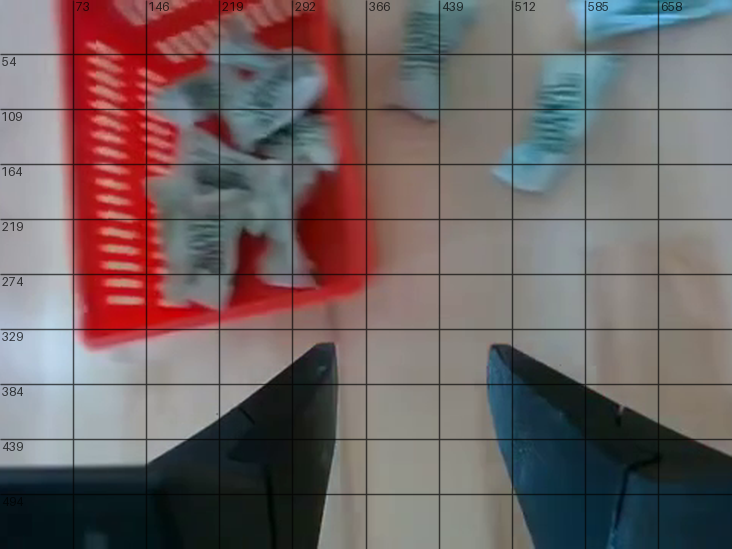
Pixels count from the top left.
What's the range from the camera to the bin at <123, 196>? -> approx. 0.205 m
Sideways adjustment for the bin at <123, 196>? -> left by 0.113 m
